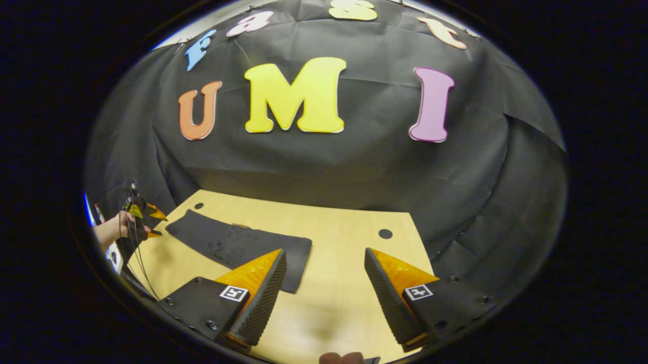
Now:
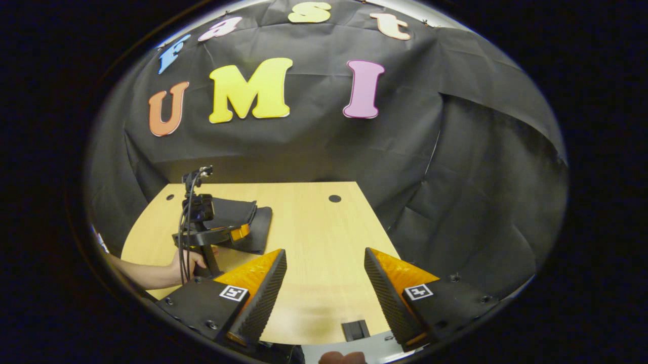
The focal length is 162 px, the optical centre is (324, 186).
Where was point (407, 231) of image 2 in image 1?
[449, 266]
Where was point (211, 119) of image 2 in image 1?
[248, 127]
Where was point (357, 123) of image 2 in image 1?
[423, 146]
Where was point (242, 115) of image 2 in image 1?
[284, 126]
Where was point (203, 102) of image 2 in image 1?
[239, 107]
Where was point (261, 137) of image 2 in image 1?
[308, 155]
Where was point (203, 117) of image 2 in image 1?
[239, 123]
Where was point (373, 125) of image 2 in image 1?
[440, 150]
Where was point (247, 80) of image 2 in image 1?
[290, 82]
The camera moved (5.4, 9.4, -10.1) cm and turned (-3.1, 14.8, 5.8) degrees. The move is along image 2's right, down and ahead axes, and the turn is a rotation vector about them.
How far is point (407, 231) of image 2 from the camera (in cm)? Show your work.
In image 1: (449, 266)
Lens distortion: too large to triangulate
Depth ≈ 95.2 cm
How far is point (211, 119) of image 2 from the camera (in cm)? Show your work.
In image 1: (248, 127)
Lens distortion: too large to triangulate
Depth ≈ 52.2 cm
